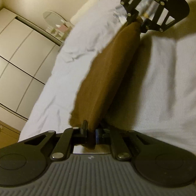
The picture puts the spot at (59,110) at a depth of 43.9 cm.
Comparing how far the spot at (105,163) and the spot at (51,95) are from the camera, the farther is the spot at (51,95).
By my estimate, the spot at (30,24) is 169.5 cm from the camera.
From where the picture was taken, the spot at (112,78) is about 15.3 cm away.
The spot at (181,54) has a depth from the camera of 11.7 cm.
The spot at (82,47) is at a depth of 56.6 cm.
